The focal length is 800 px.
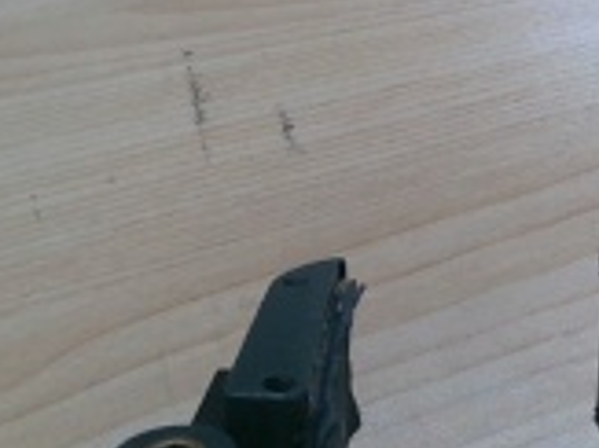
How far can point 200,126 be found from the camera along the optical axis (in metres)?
0.21

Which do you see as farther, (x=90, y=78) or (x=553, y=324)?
(x=90, y=78)

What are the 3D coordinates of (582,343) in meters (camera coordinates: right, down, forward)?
(0.058, 0.025, 0.158)

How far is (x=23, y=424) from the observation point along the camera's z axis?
167mm

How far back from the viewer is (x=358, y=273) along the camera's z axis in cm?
17.7

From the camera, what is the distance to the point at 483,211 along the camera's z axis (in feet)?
0.60

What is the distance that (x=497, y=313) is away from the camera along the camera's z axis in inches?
6.49

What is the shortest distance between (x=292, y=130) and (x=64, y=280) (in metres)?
0.07

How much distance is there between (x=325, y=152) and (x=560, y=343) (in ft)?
0.25

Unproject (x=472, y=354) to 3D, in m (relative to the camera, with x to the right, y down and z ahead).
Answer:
(0.036, 0.027, 0.160)

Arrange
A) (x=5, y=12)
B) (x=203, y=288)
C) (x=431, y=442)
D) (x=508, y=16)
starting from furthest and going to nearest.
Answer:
1. (x=5, y=12)
2. (x=508, y=16)
3. (x=203, y=288)
4. (x=431, y=442)

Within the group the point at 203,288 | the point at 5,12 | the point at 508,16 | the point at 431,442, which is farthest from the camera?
the point at 5,12

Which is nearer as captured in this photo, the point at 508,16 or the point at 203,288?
the point at 203,288

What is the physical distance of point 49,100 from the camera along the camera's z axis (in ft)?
0.74

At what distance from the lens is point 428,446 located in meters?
0.15

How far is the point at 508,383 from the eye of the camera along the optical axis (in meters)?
0.15

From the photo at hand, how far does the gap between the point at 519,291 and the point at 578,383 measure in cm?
2.4

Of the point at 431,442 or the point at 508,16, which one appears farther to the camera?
the point at 508,16

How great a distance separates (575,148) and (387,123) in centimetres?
4.7

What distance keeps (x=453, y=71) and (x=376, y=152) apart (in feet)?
0.11

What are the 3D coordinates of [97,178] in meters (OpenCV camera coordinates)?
(-0.049, -0.011, 0.205)

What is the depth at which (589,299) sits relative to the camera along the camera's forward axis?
16.4cm

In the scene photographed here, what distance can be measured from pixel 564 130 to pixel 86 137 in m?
0.12
